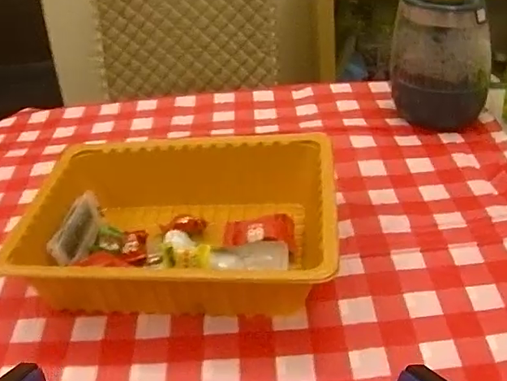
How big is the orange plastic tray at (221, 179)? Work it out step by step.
Real size ≈ 27.6 cm
Opposite edges: (8, 235), (336, 223)
Apparent size = √((336 - 8)² + (235 - 223)²) = 328 px
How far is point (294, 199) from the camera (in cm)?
60.5
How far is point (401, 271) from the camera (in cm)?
51.0
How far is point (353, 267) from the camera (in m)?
0.52
